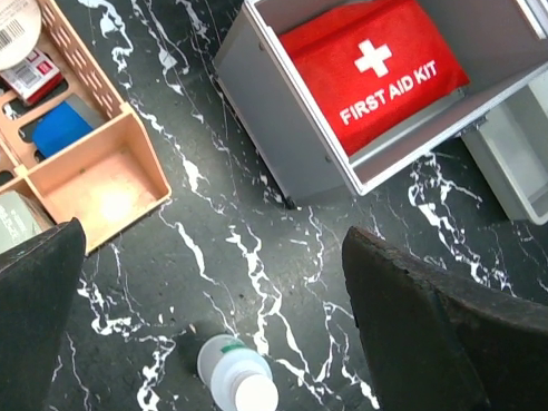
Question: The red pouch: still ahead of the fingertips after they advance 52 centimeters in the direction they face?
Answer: No

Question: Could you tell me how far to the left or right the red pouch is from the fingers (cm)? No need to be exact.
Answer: 15 to the right

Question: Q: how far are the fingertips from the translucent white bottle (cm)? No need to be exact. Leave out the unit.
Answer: 18

